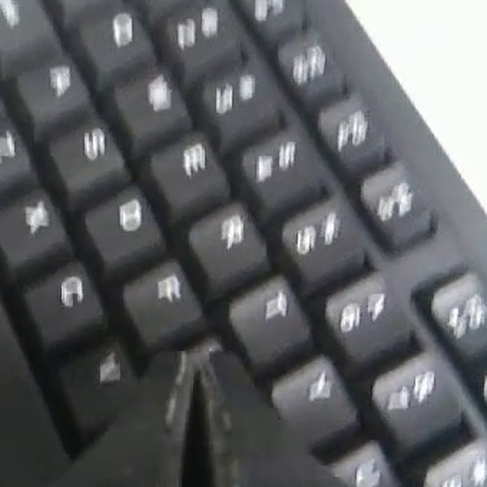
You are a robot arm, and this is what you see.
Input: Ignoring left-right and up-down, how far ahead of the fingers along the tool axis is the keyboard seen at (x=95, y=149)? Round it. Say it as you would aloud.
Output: six centimetres
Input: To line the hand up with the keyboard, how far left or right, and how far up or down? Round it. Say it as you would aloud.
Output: two centimetres left / four centimetres up
